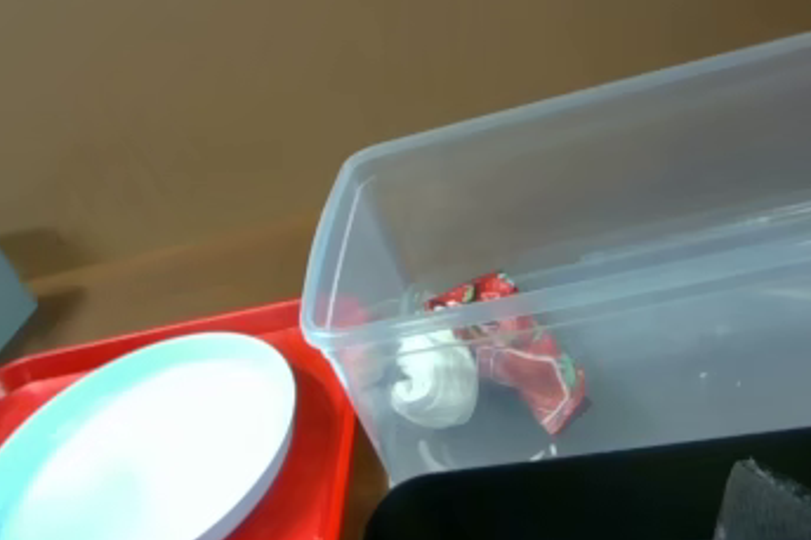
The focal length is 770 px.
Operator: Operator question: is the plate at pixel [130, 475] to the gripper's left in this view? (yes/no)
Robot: Yes.
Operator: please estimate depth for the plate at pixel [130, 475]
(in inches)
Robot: 16.1 inches.
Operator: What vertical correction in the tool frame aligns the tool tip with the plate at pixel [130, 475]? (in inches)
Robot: 8.9 inches down.
